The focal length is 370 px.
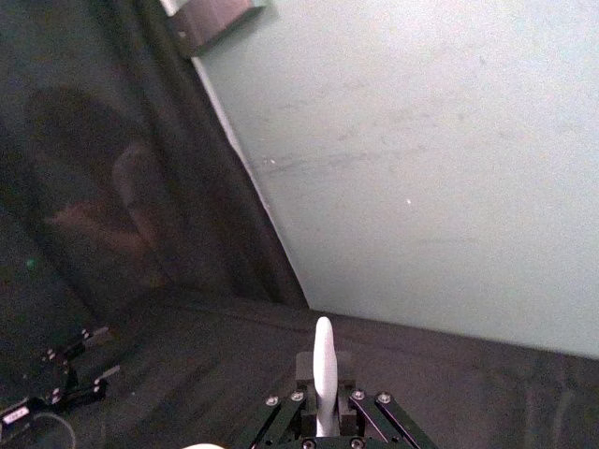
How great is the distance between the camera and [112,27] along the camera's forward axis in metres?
0.81

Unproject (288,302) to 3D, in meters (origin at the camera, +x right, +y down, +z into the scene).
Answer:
(-0.030, 0.221, 1.051)

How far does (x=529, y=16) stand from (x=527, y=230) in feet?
1.07

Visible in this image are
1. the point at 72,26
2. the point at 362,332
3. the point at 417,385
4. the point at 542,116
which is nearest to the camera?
the point at 417,385

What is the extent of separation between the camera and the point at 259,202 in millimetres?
971

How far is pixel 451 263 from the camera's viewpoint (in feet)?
2.42

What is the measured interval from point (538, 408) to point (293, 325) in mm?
322

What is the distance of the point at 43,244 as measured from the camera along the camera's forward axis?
79.5 cm

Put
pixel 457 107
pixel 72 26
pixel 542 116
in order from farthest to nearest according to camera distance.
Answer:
pixel 72 26
pixel 457 107
pixel 542 116

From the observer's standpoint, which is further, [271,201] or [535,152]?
[271,201]

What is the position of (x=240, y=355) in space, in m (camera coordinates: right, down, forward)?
(-0.086, 0.191, 0.536)

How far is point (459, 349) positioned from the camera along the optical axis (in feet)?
1.28

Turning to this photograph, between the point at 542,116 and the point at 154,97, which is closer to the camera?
the point at 542,116

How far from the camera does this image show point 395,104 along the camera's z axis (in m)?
0.65

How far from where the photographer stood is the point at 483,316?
0.75 meters

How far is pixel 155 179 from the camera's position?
0.90 meters

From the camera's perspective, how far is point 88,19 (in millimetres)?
790

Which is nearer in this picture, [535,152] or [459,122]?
[535,152]

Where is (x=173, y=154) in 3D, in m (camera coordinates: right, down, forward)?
(-0.309, -0.173, 0.906)

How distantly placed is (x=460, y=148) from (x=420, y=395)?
419 millimetres

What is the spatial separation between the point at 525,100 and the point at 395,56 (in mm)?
210

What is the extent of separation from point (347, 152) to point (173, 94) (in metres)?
0.45

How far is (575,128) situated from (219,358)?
606 millimetres
